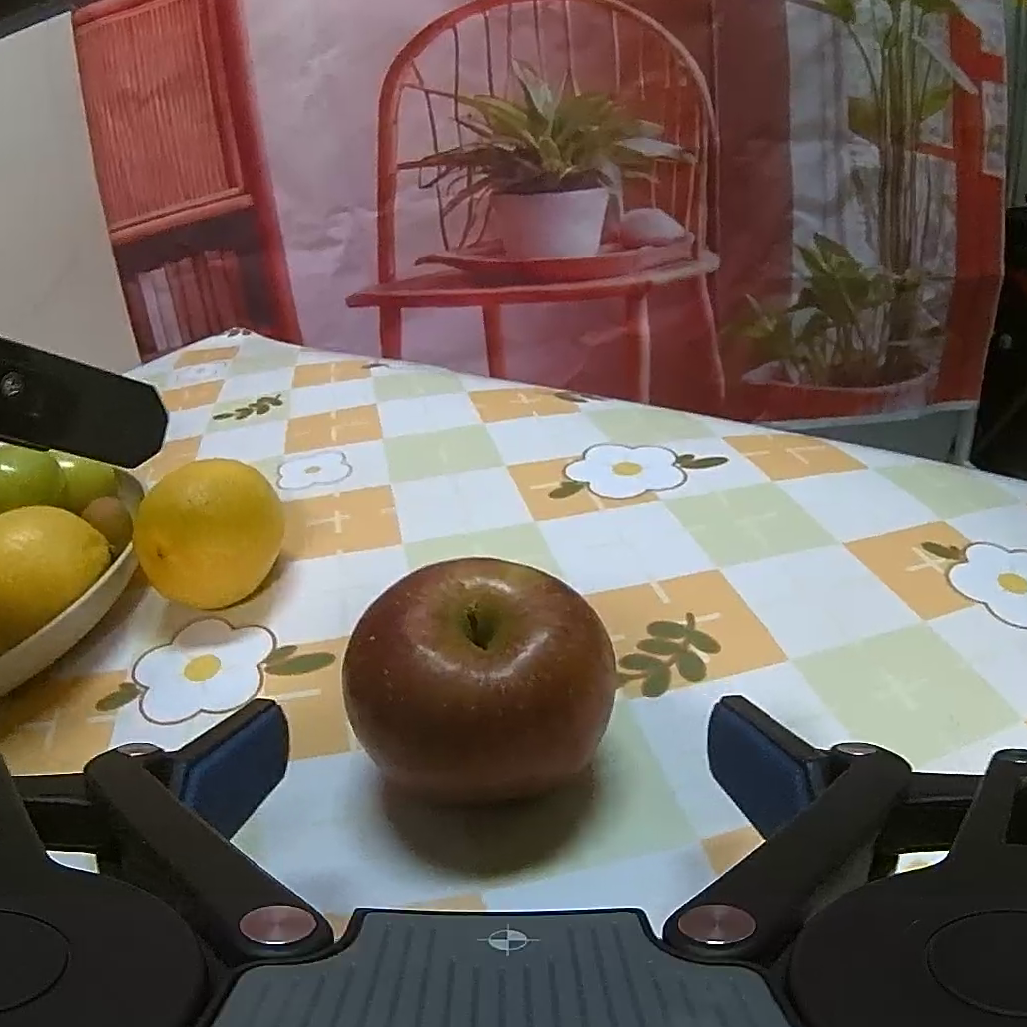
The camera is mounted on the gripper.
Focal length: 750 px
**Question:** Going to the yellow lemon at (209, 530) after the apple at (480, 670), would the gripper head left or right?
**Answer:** left

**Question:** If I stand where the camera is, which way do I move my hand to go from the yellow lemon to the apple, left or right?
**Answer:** right

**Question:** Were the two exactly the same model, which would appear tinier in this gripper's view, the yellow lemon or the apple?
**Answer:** the yellow lemon

